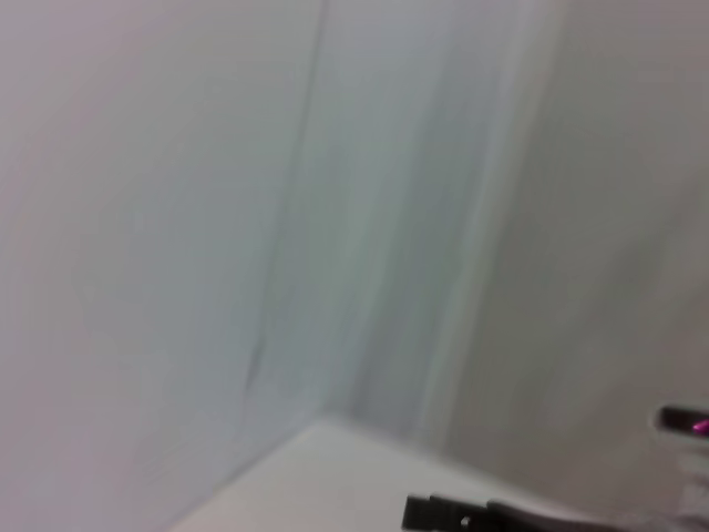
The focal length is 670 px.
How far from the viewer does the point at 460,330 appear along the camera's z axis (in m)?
1.475

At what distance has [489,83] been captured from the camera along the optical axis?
3.782ft

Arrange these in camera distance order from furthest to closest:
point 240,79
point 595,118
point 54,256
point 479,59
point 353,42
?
1. point 595,118
2. point 479,59
3. point 353,42
4. point 240,79
5. point 54,256

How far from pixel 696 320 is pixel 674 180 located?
0.990 ft

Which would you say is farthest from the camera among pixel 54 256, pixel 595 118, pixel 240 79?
pixel 595 118

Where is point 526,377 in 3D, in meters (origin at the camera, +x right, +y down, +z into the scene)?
(0.413, 0.250, 1.562)

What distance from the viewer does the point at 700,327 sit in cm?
144.0

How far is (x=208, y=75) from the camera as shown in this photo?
0.483 meters

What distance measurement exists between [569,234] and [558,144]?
0.649 ft

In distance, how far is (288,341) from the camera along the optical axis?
740 millimetres

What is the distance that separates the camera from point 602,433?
1490 millimetres

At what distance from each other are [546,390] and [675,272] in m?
0.376

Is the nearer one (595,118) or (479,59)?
(479,59)

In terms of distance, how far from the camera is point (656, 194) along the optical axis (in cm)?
143.4

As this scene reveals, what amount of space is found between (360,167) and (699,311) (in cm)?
100.6

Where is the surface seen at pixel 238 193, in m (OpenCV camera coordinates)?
(-0.091, -0.063, 0.563)

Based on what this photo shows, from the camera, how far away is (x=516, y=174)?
150.9 centimetres

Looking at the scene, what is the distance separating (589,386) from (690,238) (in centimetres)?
38.0

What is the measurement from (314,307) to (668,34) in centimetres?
104.7

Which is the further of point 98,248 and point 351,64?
point 351,64

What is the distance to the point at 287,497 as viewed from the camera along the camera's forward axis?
72.0 centimetres

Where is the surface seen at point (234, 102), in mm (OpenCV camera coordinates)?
(-87, -128, 519)

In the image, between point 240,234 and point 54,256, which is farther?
point 240,234
